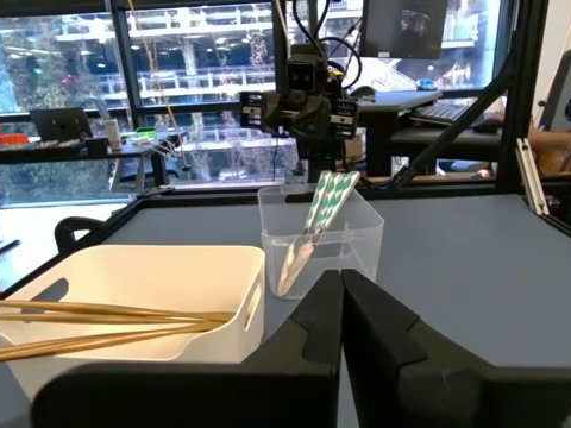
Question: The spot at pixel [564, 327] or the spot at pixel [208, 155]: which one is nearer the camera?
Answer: The spot at pixel [564, 327] is closest.

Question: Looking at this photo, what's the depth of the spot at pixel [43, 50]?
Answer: The camera is 3425 millimeters from the spot at pixel [43, 50].

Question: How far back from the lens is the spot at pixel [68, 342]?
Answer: About 287 millimeters.

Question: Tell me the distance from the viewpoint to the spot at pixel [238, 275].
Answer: Its depth is about 385 millimeters.

